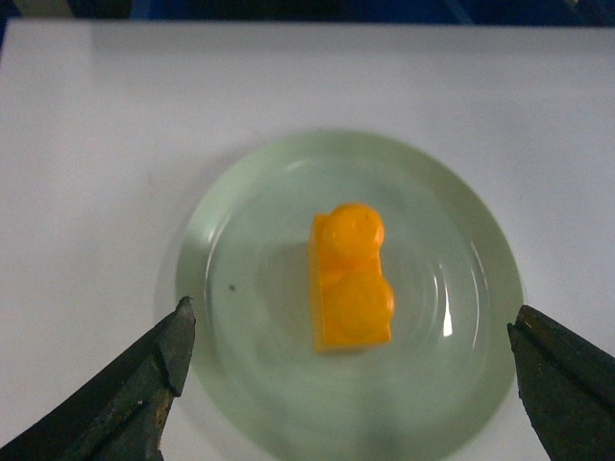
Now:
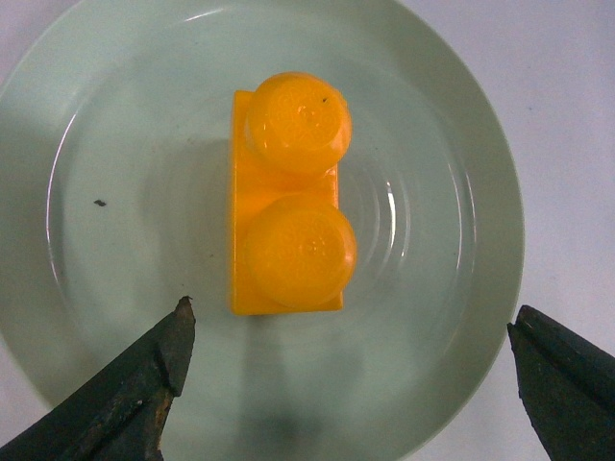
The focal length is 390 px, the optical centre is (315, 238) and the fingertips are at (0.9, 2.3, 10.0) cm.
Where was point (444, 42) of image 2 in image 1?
[445, 167]
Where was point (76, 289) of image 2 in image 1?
[221, 343]
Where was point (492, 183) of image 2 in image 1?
[494, 255]
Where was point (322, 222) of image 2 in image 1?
[372, 284]
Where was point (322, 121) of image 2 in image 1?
[367, 228]
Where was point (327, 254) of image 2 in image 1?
[377, 300]
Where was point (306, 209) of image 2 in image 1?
[362, 277]
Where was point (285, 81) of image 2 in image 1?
[345, 207]
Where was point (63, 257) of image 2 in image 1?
[213, 323]
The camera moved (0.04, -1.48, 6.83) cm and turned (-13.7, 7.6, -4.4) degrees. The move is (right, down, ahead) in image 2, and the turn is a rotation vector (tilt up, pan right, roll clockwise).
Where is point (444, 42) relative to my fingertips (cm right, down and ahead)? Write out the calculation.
Match in image 1: (445, 167)
Lens distortion: small
Without the rotation = (445, 167) rotated by (13.7, -7.6, 4.4) degrees = (405, 78)
Shift in x = 405 - 444 = -39 px
Pixels from centre = 405 - 315 = 90 px
Depth = (focal length × move right - pixels from centre × move ahead) / shift = (390 × 0.04 - 90 × 6.83) / (-39) = (15.6 - 614.7) / (-39) = -599.1 / (-39) = 15.4 cm
Right of the camera ≈ 5.1 cm
Down from the camera ≈ -7.9 cm
Offset = (right, down, depth) - fingertips = (5.1, -7.9, 15.4) - (0.9, 2.3, 10.0) = (4.2, -10.2, 5.4) cm
Would the fingertips close on that exact spot? no
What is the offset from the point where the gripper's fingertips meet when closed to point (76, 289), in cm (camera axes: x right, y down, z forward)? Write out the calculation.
Match in image 1: (221, 343)
Lens distortion: small
Without the rotation = (221, 343) rotated by (13.7, -7.6, 4.4) degrees = (164, 240)
Shift in x = 164 - 76 = 88 px
Pixels from centre = 164 - 315 = -151 px
Depth = (focal length × move right - pixels from centre × move ahead) / shift = (390 × 0.04 - (-151) × 6.83) / 88 = (15.6 - (-1031.33)) / 88 = 1046.93 / 88 = 11.9 cm
Right of the camera = (x - centre x) × depth / focal length = (76 - 315) × 11.9 / 390 = -7.3 cm
Down from the camera = (y - centre y) × depth / focal length = (289 - 238) × 11.9 / 390 = 1.6 cm
Offset = (right, down, depth) - fingertips = (-7.3, 1.6, 11.9) - (0.9, 2.3, 10.0) = (-8.2, -0.7, 1.9) cm
Would the fingertips close on that exact spot? no
